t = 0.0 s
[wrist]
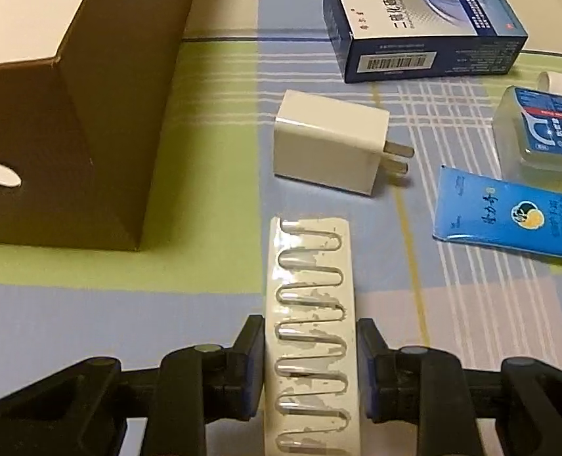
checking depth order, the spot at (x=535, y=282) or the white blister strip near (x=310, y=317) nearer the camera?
white blister strip near (x=310, y=317)
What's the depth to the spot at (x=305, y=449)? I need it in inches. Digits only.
4.9
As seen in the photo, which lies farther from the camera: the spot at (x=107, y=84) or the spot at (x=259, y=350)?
spot at (x=107, y=84)
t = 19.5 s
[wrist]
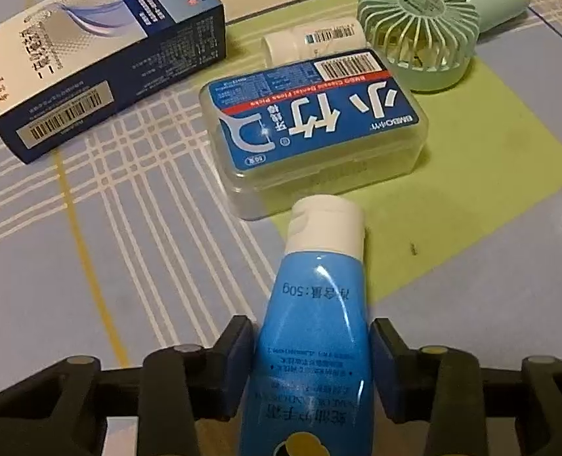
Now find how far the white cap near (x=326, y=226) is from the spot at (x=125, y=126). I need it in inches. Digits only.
4.7
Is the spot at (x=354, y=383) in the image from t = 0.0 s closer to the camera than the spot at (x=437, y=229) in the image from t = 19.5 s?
yes
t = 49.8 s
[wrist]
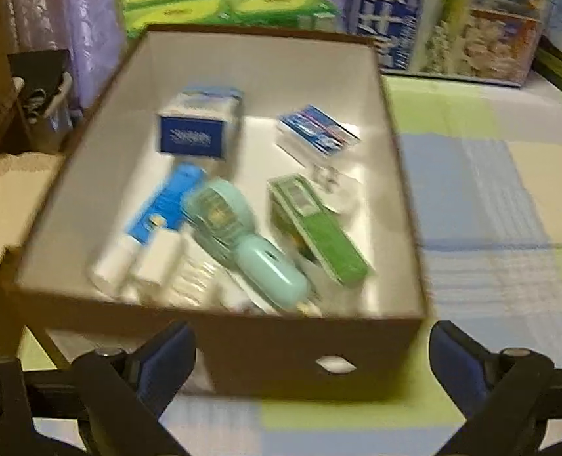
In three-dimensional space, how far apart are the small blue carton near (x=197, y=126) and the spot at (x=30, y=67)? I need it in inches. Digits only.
53.7
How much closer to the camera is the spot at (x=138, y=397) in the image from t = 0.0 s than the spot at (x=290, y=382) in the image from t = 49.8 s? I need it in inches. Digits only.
8.4
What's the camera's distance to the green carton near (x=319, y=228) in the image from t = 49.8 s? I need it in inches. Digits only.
14.8
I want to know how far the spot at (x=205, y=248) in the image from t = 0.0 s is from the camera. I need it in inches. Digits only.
9.2
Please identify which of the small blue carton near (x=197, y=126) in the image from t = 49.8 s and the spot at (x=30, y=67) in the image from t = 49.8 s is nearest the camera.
small blue carton near (x=197, y=126) in the image from t = 49.8 s
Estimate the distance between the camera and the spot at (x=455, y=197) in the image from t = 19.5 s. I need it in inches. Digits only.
8.1
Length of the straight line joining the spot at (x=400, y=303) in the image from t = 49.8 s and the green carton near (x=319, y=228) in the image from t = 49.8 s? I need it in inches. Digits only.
3.7
